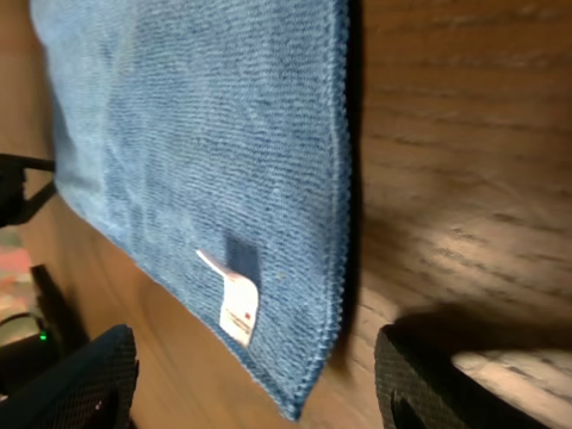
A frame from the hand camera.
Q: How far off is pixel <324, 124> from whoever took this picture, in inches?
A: 3.7in
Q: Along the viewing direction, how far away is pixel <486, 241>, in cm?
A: 7.5cm
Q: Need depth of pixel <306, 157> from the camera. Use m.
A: 0.102m
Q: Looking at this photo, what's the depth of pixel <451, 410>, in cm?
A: 6.6cm
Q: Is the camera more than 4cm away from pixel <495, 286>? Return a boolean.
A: true
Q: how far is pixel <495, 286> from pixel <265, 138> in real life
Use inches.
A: 2.7in
